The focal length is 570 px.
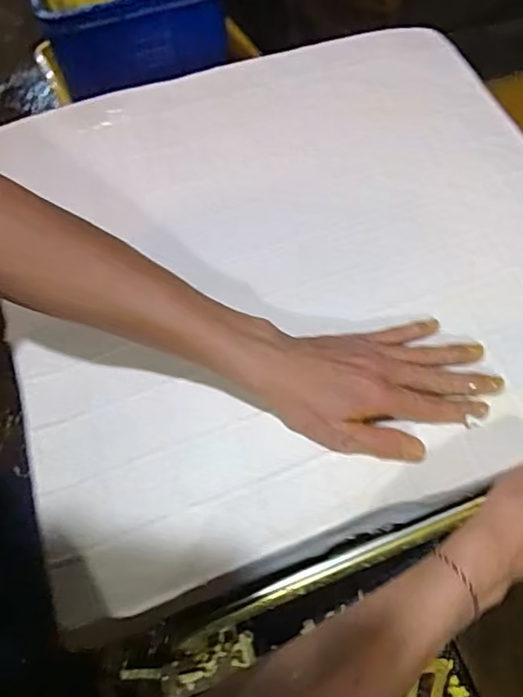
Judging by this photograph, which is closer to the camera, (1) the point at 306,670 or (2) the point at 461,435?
(1) the point at 306,670

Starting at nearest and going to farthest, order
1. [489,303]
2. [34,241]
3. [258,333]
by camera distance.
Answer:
1. [34,241]
2. [258,333]
3. [489,303]

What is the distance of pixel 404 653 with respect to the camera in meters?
0.297

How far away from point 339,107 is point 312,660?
525 mm

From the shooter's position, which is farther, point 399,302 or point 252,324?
point 399,302

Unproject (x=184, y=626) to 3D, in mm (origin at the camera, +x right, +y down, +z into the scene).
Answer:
(-58, 216, 444)

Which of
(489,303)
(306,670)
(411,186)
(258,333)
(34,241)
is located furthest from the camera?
(411,186)

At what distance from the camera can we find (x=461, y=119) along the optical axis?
577mm

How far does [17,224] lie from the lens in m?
0.364

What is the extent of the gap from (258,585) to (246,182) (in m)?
0.374

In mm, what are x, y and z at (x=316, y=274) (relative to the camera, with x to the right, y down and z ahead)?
(50, -65, 503)

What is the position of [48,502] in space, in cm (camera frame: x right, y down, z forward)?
(-15.1, 11.1, 42.5)

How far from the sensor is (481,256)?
0.489 meters

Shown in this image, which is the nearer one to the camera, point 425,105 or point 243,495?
point 243,495

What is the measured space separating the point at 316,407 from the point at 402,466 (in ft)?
0.263

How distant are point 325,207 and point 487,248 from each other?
0.516 feet

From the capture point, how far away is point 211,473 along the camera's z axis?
42.3cm

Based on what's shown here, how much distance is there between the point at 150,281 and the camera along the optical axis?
1.282ft

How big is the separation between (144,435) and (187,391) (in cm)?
4.6

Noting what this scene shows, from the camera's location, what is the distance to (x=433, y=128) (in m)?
0.569

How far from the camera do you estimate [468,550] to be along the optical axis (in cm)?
32.3

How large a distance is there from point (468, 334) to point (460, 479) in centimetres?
12.1

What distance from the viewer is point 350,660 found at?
29.6cm
